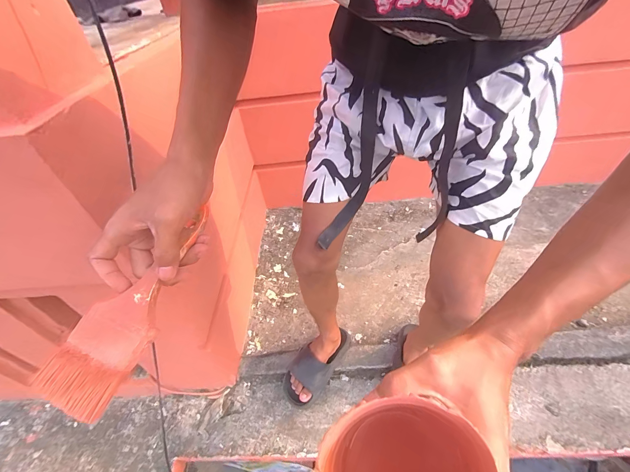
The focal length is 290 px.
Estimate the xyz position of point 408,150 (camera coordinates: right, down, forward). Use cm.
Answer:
(15.0, -13.7, 46.2)

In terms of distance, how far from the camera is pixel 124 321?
0.250 metres

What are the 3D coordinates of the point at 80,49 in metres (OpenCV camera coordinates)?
(-0.339, -0.269, 0.417)

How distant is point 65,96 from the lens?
1.285 feet

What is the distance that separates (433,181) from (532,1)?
1.110 feet

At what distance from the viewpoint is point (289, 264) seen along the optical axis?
4.069ft

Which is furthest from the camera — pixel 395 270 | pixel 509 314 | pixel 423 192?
pixel 423 192

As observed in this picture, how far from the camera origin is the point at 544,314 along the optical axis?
224 millimetres

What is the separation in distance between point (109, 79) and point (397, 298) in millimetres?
1009

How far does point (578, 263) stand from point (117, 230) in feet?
1.254

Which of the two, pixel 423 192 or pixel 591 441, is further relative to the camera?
pixel 423 192

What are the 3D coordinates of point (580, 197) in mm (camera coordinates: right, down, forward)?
(1247, -182, 1354)

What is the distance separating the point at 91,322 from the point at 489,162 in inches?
20.16

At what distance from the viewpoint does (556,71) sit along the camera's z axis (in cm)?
41.5

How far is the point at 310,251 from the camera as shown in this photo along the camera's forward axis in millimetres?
539

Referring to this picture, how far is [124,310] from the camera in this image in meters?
0.256

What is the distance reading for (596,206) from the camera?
239mm

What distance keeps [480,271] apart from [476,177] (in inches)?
5.76

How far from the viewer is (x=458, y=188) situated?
454mm

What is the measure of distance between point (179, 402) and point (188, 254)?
81.3 centimetres

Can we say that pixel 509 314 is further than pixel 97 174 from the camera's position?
No

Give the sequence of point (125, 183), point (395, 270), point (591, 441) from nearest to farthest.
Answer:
point (125, 183), point (591, 441), point (395, 270)
